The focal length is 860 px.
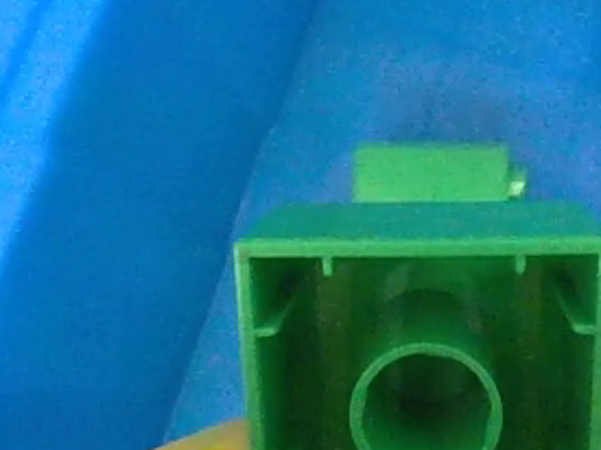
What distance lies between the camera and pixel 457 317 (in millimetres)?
82

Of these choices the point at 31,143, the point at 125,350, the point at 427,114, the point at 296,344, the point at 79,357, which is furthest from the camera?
the point at 427,114

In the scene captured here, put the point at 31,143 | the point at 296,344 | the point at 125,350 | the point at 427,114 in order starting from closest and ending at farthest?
the point at 296,344, the point at 31,143, the point at 125,350, the point at 427,114

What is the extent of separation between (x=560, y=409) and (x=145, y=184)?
119 millimetres

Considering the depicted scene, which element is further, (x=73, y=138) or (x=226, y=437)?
(x=73, y=138)

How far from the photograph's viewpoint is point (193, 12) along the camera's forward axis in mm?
178

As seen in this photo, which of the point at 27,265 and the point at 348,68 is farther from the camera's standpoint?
the point at 348,68

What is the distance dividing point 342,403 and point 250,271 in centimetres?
2.2

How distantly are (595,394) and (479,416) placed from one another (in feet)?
0.044

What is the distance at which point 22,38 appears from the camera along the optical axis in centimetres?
14.5

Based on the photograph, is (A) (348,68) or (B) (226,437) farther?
(A) (348,68)

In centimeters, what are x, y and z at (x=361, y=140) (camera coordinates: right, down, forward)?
(1.8, -2.4, 24.6)

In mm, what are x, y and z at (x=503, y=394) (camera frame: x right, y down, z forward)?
(20, 17, 85)

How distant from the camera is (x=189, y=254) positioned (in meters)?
0.219

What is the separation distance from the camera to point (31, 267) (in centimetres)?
15.0

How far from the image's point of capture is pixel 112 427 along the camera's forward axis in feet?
0.674

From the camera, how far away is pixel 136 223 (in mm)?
184

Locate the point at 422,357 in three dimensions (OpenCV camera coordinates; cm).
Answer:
(1.3, 1.3, 8.8)

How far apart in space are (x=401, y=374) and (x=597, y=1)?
0.186 m

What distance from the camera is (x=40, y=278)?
0.503 feet

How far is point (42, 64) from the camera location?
5.65 inches

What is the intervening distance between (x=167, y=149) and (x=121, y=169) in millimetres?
19
